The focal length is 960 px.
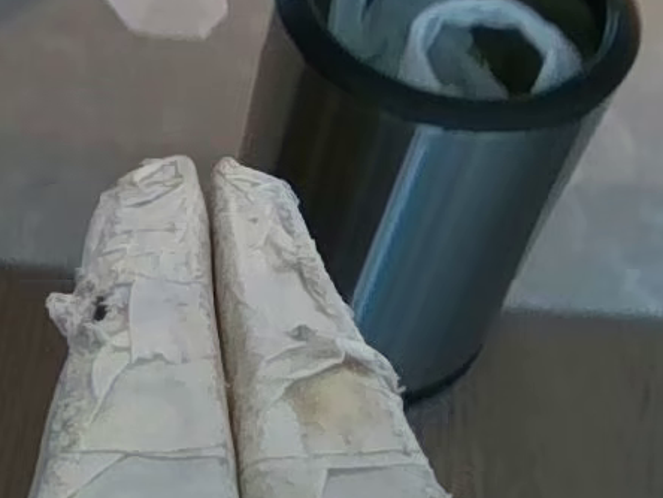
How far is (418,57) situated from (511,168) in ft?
0.27

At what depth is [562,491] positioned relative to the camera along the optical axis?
0.80 metres

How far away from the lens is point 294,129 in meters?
0.60

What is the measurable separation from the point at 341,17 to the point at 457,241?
16.8cm

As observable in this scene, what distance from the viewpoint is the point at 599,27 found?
0.60m

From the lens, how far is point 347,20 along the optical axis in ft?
2.16

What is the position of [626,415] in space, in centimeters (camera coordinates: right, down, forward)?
(23.2, 13.5, 85.2)

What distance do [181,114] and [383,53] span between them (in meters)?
0.33

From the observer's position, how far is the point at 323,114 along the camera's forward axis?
0.57 metres

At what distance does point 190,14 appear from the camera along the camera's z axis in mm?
1027

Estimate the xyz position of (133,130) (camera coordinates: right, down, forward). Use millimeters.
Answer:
(-193, -115, 925)

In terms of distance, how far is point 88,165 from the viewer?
0.89 m

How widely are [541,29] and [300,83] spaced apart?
0.14 m

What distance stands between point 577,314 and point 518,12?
375 millimetres

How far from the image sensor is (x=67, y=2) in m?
1.01

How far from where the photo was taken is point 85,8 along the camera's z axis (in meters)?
1.01

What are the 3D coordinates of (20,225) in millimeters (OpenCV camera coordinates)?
(-282, -21, 841)
